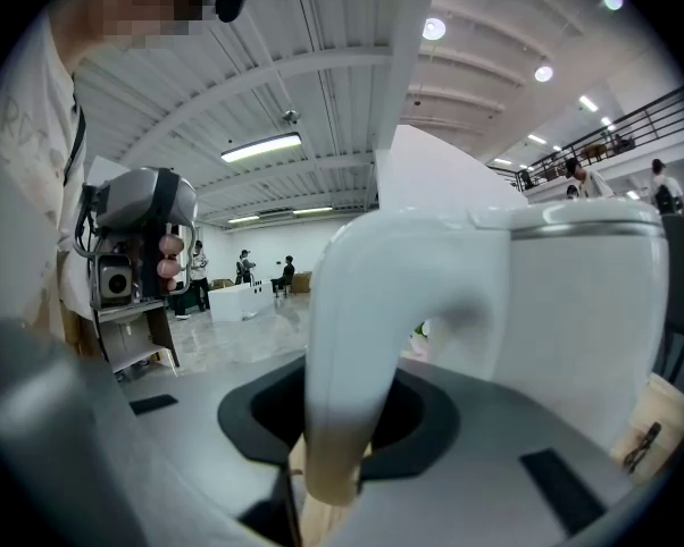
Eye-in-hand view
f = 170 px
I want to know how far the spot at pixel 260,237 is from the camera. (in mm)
About 5335 mm.

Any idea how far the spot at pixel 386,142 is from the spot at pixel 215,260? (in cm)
Approximately 610.2 cm.

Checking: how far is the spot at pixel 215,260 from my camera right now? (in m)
That's 5.150 m.

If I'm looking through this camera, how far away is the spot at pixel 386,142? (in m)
It's about 2.074 m away.

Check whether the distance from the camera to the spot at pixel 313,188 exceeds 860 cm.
no

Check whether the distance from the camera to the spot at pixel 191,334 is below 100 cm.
no

